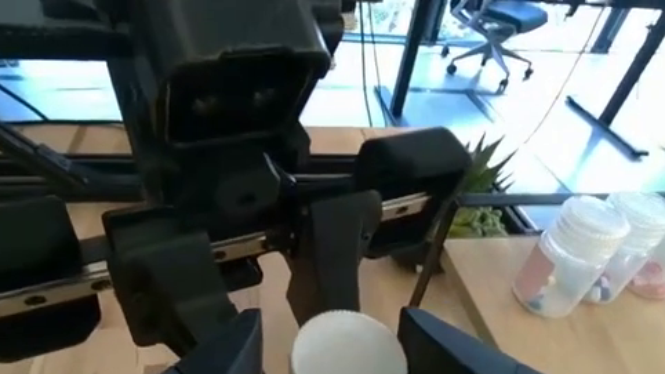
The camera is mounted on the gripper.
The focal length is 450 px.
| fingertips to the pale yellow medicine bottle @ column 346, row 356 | 0.3 in |
